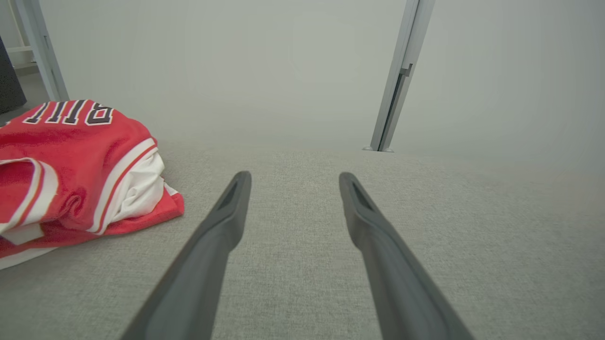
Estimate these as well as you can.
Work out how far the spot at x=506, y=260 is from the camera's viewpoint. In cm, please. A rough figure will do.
~23 centimetres
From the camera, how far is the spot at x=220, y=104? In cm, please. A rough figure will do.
~71 centimetres
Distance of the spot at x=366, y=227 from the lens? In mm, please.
~74 millimetres
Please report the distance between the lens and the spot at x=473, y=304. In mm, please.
~189 millimetres
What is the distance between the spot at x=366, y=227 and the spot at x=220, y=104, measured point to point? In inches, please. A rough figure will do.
~28 inches
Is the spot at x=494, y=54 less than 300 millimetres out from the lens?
No
